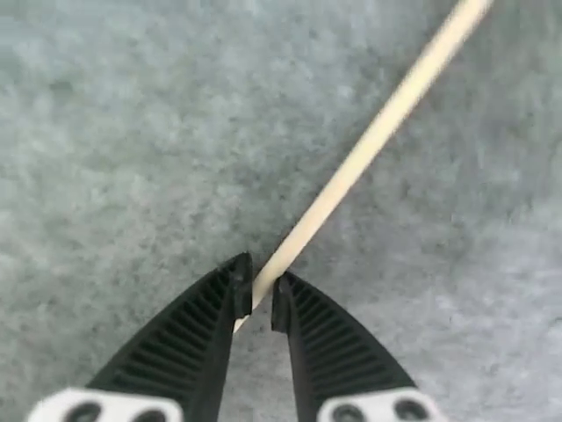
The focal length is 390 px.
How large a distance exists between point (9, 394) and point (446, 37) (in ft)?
0.538

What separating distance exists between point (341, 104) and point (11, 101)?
8.2cm

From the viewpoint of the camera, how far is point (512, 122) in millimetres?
118

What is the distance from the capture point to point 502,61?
11.2 centimetres

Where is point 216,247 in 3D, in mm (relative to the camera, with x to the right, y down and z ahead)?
(-22, 11, 116)

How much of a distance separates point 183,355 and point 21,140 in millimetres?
67

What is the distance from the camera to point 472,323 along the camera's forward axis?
14.1 centimetres

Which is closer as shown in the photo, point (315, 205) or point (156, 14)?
point (156, 14)

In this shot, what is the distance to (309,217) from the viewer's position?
11.6 centimetres

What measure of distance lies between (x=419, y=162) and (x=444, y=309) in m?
0.054

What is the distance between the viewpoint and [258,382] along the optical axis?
5.30 inches

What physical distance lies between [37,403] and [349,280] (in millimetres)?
105

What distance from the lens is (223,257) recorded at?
0.387 feet

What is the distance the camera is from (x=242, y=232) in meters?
0.116

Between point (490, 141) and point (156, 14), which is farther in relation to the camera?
point (490, 141)

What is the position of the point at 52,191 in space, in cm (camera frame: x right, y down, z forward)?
(-6.2, -0.5, 10.3)

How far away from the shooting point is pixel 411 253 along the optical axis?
12.8 cm

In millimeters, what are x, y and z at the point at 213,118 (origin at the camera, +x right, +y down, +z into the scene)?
(-20, -25, 105)

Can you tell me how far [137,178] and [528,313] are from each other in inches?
5.49

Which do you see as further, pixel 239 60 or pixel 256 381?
pixel 256 381

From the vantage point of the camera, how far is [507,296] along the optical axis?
0.139 m
